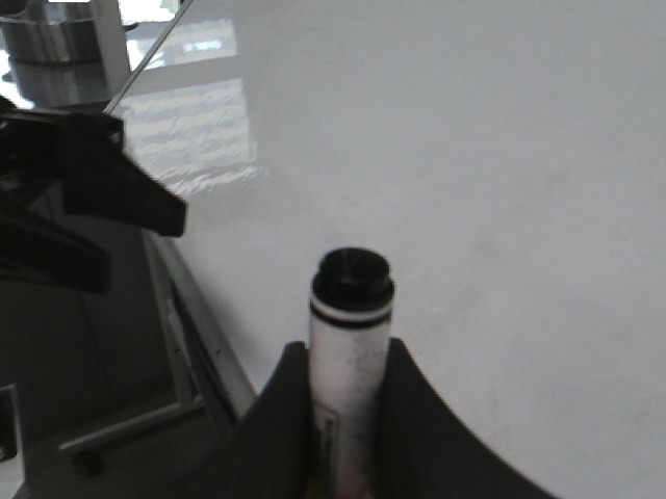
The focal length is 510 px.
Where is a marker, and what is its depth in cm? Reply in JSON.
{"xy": [352, 285], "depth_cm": 7.8}
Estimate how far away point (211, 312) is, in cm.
43.7
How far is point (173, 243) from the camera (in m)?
0.519
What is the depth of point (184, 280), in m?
0.478
